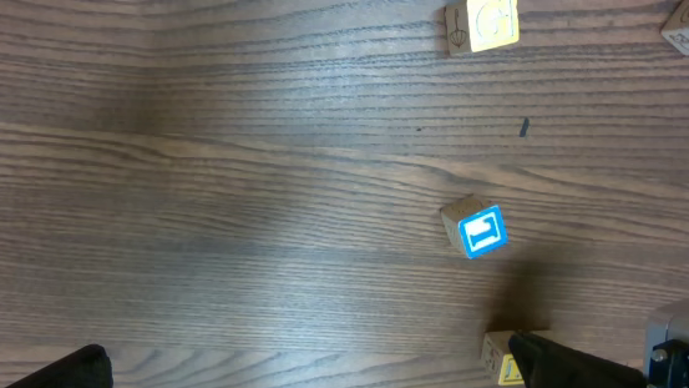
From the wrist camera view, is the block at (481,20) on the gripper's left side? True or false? false
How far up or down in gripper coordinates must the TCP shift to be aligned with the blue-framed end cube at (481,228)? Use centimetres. 5.1 cm down
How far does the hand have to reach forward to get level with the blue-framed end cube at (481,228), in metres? 0.175 m
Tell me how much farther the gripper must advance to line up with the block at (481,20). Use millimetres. 190 mm
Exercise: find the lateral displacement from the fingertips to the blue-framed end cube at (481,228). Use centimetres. 11.3 cm right
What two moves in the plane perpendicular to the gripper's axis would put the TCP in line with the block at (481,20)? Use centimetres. 9.6 cm right, then 7.6 cm up
